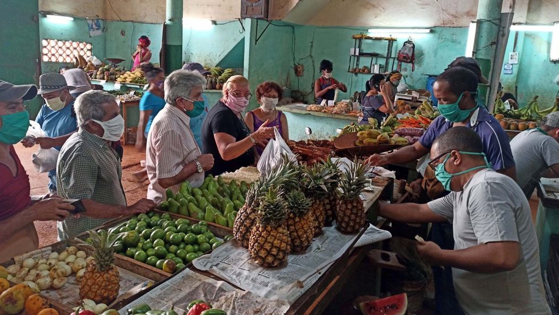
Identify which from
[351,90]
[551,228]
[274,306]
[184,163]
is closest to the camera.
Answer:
[274,306]

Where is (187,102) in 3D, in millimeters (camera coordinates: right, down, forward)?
(-784, -470, 3521)

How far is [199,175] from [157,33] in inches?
469

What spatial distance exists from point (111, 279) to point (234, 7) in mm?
10788

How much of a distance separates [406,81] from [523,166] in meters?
7.72

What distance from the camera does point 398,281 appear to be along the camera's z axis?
3601 mm

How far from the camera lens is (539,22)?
1014cm

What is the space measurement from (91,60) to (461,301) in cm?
1372

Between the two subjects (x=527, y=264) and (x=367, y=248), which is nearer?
(x=527, y=264)

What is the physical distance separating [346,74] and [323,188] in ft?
34.0

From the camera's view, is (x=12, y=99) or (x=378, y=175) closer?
(x=12, y=99)

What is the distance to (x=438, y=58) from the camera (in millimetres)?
11191

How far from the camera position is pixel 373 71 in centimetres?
1188

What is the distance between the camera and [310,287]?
2.01m

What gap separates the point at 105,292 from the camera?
185cm

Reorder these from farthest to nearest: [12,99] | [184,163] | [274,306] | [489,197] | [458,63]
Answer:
[458,63], [184,163], [12,99], [489,197], [274,306]

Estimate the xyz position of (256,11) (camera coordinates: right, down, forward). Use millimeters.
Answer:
(-604, -3860, 10889)

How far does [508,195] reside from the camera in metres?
2.28

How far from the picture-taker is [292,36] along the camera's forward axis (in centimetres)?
1267

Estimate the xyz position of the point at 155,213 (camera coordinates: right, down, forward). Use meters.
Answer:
(-0.87, 0.39, 2.90)

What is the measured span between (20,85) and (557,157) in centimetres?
499

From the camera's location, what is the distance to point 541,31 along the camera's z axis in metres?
10.1

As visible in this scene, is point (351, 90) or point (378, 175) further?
point (351, 90)
